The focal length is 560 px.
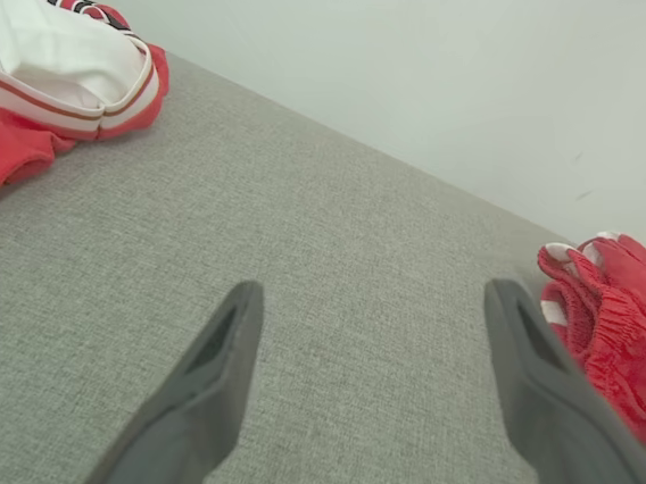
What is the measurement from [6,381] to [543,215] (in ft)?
1.942

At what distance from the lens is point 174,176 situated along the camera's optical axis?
30.6 centimetres

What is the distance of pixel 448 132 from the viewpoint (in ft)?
2.028

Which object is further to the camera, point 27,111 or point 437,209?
point 437,209

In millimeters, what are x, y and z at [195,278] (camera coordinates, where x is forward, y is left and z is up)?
(250, 56, -17)

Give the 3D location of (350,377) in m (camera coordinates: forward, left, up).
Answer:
(0.235, -0.012, -0.059)

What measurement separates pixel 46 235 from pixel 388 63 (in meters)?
0.444

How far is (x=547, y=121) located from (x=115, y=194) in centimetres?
48.4

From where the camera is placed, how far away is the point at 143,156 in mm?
312

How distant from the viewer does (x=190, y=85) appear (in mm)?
422

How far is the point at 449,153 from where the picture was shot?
630 millimetres

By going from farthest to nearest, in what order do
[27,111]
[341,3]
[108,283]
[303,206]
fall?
[341,3] > [303,206] > [27,111] > [108,283]

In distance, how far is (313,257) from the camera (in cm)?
29.1

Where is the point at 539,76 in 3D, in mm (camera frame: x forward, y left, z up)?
(577, -230, 175)

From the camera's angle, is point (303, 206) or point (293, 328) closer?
point (293, 328)

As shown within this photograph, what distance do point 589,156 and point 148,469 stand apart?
0.637m

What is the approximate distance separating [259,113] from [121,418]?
288mm

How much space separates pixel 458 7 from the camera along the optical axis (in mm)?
561

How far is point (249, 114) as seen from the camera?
42.2 cm

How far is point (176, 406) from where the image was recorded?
8.0 cm

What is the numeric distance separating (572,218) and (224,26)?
44.9cm

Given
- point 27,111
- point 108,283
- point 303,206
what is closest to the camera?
point 108,283
